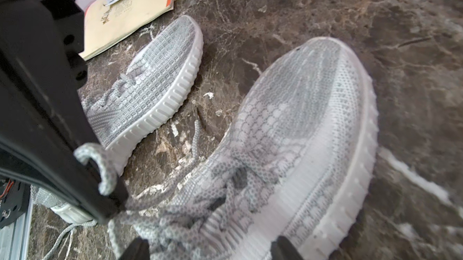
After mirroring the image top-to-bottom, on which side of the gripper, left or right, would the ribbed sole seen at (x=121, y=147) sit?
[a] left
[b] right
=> a
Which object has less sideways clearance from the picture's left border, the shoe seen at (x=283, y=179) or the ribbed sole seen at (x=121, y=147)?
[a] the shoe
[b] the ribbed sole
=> b
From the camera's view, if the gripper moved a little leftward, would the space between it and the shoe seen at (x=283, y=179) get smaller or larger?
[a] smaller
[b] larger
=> b
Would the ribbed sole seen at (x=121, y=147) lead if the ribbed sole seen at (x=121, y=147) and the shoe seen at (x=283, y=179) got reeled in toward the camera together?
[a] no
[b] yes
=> a
